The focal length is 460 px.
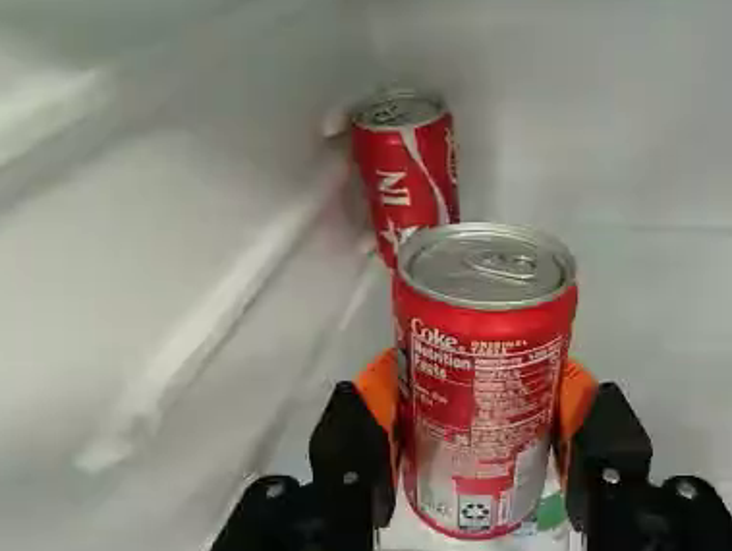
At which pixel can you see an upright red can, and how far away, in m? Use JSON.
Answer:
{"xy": [483, 385], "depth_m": 0.129}

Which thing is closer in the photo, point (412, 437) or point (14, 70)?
point (14, 70)

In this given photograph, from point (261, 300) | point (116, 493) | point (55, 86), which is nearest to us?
point (55, 86)

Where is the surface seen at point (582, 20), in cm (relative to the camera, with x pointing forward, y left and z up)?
(27.1, -13.3, 16.0)

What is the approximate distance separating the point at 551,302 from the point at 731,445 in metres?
0.315

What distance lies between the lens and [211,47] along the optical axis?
19.0cm

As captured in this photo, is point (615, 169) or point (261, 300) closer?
point (261, 300)

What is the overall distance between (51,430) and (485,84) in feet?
0.962

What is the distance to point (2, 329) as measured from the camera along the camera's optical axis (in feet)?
0.450

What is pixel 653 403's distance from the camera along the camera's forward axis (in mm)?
333

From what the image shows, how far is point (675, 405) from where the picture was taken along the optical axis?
327mm

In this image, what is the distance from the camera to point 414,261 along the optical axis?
142 millimetres

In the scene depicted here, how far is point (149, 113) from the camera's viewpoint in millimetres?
170

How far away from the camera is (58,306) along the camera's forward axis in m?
0.150

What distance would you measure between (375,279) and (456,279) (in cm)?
19.4

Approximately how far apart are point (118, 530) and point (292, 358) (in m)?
0.103

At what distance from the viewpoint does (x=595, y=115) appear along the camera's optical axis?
297 mm

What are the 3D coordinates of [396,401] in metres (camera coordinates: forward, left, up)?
(0.159, -0.011, -0.044)
